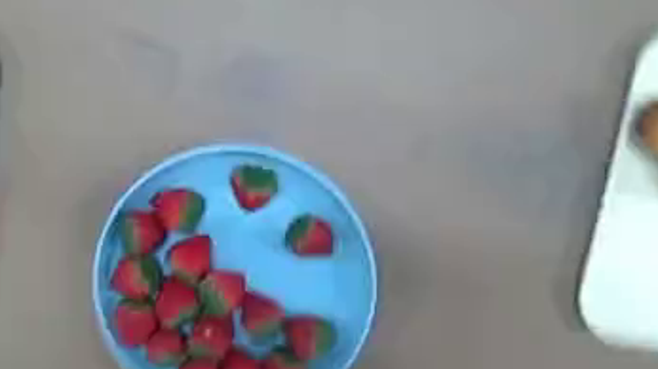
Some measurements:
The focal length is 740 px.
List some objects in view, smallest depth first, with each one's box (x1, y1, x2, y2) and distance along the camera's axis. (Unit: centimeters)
- red strawberry: [120, 211, 165, 255]; 49.8 cm
- red strawberry: [152, 188, 205, 234]; 50.0 cm
- red strawberry: [200, 270, 245, 316]; 50.4 cm
- red strawberry: [167, 236, 211, 285]; 50.4 cm
- red strawberry: [285, 215, 335, 257]; 50.8 cm
- red strawberry: [110, 257, 162, 299]; 50.9 cm
- red strawberry: [230, 165, 278, 211]; 51.0 cm
- red strawberry: [154, 278, 200, 329]; 51.1 cm
- red strawberry: [242, 291, 283, 340]; 51.2 cm
- red strawberry: [188, 316, 234, 359]; 51.4 cm
- red strawberry: [283, 316, 337, 361]; 51.5 cm
- red strawberry: [114, 301, 158, 348]; 51.6 cm
- red strawberry: [146, 329, 184, 365]; 52.0 cm

